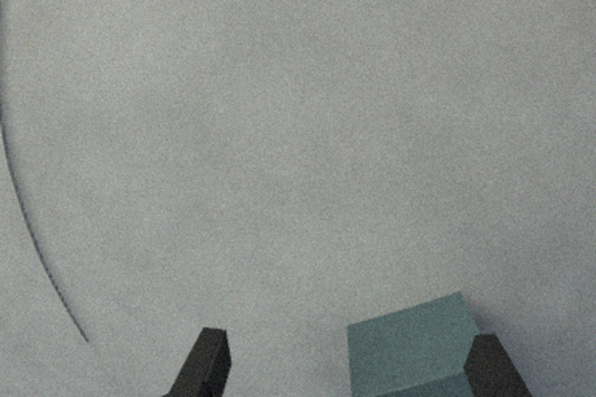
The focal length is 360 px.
Based on this wrist cam shot, is the block at [413, 371] left of where the TCP is now? Answer in JSON.
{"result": false}
Please tell me if, in the camera image, the end effector must shift up or down to be aimed at the block at [413, 371]. Answer in JSON.
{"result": "down"}
Estimate depth: the block at [413, 371]. (Unit: mm) Answer in JSON.
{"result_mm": 137}
